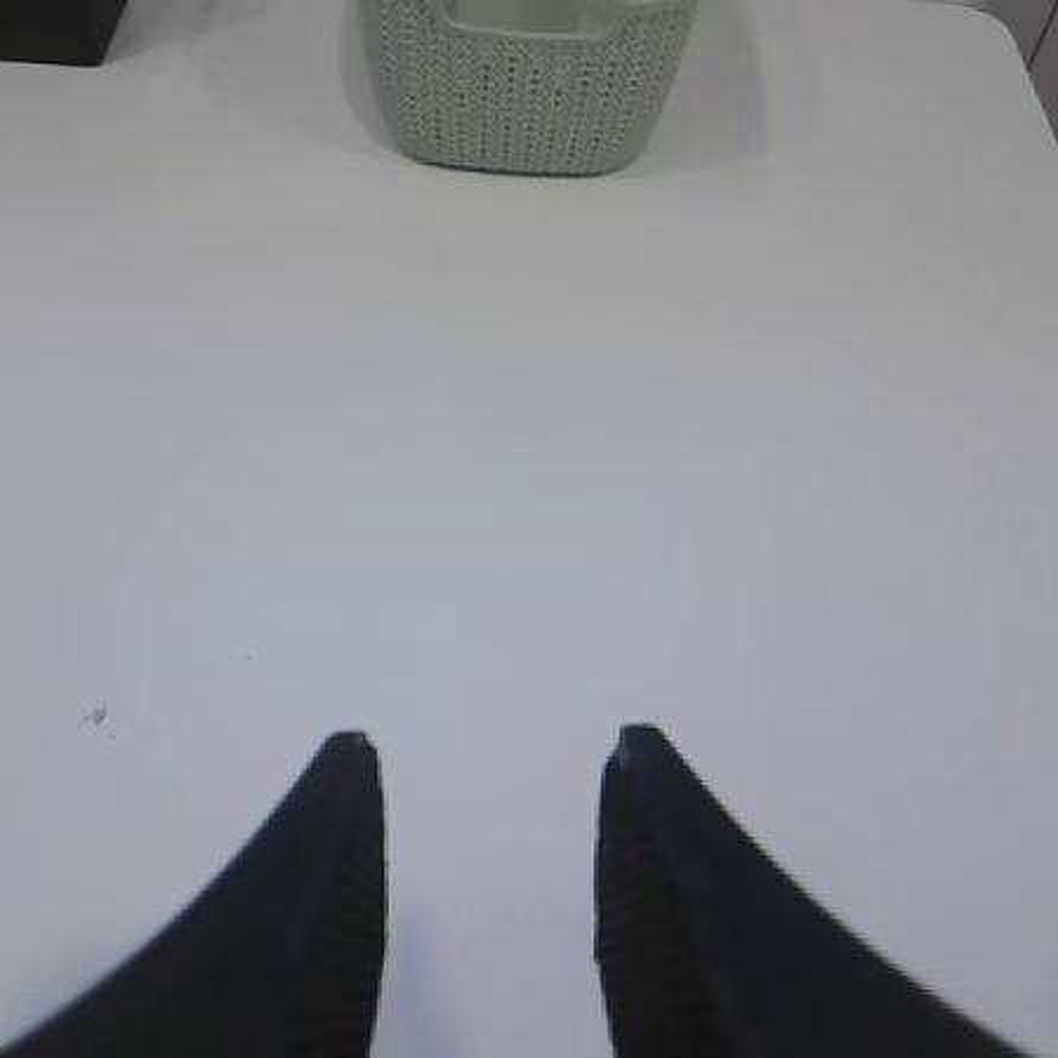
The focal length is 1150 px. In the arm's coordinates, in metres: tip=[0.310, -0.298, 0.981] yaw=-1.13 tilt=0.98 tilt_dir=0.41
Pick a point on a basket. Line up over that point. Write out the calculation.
Basket: at (529, 83)
Where the gripper would land: (425, 1052)
Gap right in the image ≈ 0.037 m
Gap up in the image ≈ 0.373 m
Image right, in the arm's axes = (cos(yaw), sin(yaw)) = (cos(-1.13), sin(-1.13)) = (0.427, -0.904)
Image up, in the arm's axes = (-sin(yaw), cos(yaw)) = (0.904, 0.427)
Move = gap right × image right + gap up × image up = 0.037 × (0.427, -0.904) + 0.373 × (0.904, 0.427) = (0.353, 0.126) m
Target = tip + move = (0.310, -0.298) + (0.353, 0.126) = (0.663, -0.172) m
Distance to move = √(0.353² + 0.126²) = 0.375 m
Lined up before the move (within 0.02 m)? 0.375 ≥ 0.02, so no
